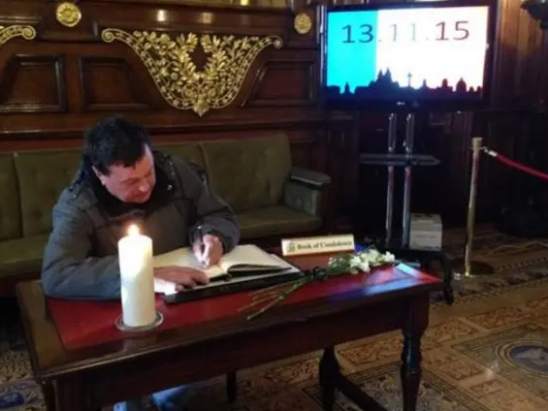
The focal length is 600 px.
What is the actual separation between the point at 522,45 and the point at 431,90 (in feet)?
5.55

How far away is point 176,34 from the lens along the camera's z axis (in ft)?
11.1

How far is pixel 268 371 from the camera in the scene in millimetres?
2438

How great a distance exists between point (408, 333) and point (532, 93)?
360 centimetres

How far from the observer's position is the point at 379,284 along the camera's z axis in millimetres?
1688

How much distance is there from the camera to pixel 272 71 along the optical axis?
3.77m

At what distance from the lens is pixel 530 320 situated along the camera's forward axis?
2.95 metres

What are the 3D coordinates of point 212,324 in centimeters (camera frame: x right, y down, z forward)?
(-15, 28, 143)

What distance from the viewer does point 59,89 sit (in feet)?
10.4

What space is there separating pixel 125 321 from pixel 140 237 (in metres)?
0.21

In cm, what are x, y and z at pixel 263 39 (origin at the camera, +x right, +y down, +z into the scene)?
(-7, -102, 366)

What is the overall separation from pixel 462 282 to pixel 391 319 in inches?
75.7

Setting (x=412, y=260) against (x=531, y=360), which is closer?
(x=531, y=360)

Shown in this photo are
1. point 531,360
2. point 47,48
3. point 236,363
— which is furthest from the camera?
point 47,48

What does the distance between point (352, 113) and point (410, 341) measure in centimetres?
247

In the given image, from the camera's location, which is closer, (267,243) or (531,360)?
(531,360)

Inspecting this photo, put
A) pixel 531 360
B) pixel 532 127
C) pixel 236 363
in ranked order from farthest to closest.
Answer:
pixel 532 127 > pixel 531 360 > pixel 236 363

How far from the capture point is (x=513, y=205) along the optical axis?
4.75 m

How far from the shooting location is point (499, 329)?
2851mm

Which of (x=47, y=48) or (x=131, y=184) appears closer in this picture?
(x=131, y=184)

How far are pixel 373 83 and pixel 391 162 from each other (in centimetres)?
46

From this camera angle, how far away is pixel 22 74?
311 centimetres

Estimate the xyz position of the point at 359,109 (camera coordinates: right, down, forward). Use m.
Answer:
(0.49, -0.56, 3.46)
